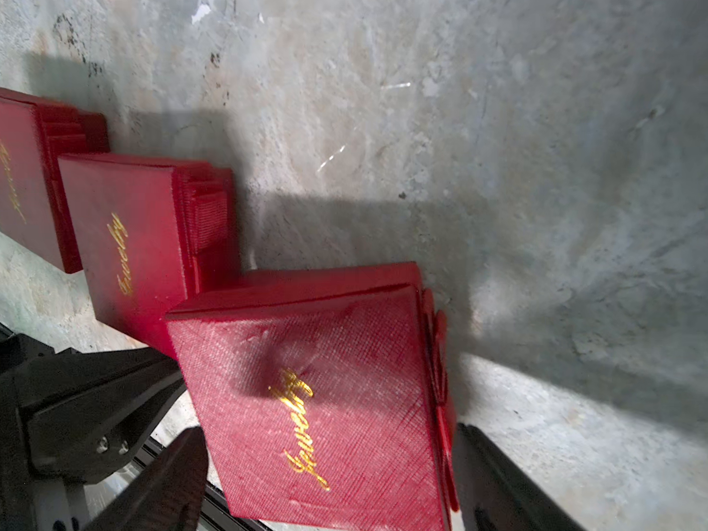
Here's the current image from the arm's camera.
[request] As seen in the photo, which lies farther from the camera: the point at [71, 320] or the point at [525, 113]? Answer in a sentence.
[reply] Of the point at [71, 320] and the point at [525, 113], the one sitting further away is the point at [71, 320].
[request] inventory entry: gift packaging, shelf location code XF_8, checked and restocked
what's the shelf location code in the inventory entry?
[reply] the shelf location code is XF_8.
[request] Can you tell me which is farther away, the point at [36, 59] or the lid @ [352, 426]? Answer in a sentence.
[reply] Between the point at [36, 59] and the lid @ [352, 426], the one lying at greater depth is the point at [36, 59].
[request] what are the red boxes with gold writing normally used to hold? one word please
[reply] jewelry
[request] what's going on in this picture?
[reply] a black gripper is around a red box with gold lettering, with two similar red boxes next to it on a mottled grey surface.
